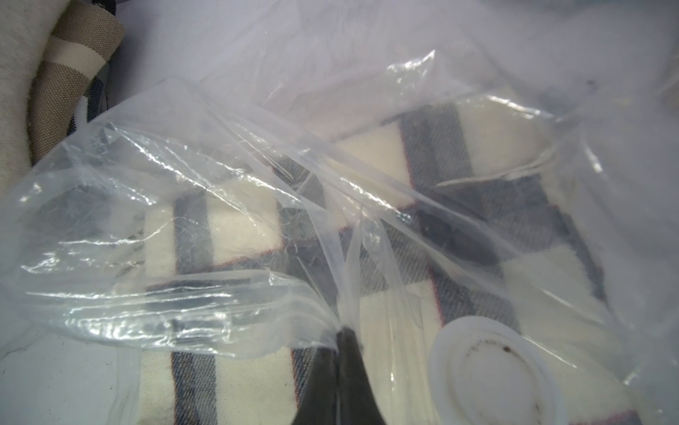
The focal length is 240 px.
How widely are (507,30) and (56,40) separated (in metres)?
0.504

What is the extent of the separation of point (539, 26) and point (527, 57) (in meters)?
0.030

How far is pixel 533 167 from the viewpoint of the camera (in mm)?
182

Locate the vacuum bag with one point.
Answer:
(121,294)

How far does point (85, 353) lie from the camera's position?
28.2 cm

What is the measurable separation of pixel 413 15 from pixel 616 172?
213 millimetres

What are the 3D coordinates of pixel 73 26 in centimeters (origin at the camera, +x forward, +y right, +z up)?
(29.7, -32.8, 21.5)

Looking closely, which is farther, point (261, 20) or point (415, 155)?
point (261, 20)

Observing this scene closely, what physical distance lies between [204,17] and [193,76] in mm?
87

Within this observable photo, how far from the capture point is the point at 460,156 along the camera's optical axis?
0.199m

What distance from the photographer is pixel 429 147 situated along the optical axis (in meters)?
0.208

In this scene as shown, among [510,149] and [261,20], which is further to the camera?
[261,20]

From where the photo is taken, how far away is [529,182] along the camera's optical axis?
0.590 ft

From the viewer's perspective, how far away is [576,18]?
200mm

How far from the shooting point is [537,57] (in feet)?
0.664

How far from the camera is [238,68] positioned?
0.293 meters

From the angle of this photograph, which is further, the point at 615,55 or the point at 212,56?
the point at 212,56

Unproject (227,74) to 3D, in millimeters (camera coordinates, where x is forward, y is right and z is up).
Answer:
(297, -135, 158)
